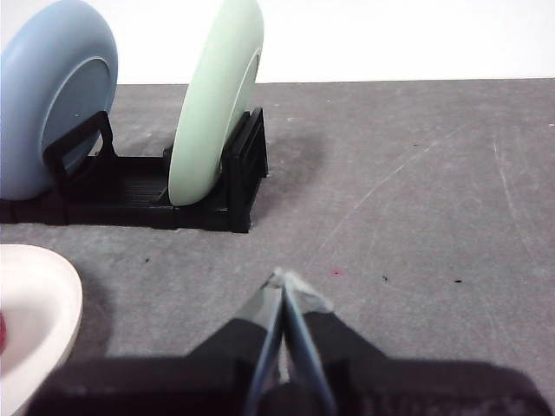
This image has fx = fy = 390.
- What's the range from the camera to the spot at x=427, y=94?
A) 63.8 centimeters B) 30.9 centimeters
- A)
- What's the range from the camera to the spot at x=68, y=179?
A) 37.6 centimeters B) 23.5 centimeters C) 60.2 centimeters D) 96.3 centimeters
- A)
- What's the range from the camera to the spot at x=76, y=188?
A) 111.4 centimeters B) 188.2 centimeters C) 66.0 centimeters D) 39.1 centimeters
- D)
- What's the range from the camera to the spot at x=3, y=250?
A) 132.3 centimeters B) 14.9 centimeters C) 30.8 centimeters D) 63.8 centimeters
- C)
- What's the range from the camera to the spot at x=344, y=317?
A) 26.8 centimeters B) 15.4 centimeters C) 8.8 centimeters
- A)
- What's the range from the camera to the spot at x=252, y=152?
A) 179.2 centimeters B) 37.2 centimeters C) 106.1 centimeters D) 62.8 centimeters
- B)
